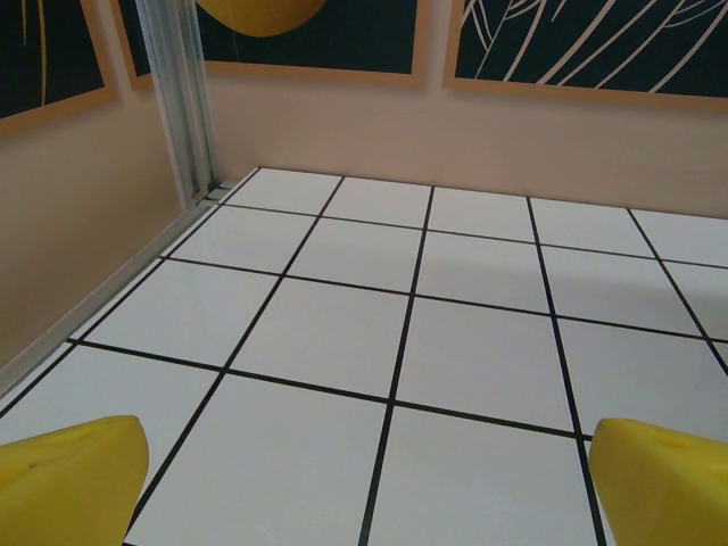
Out of pixel (135, 377) and pixel (291, 228), the one further from the camera is pixel (291, 228).
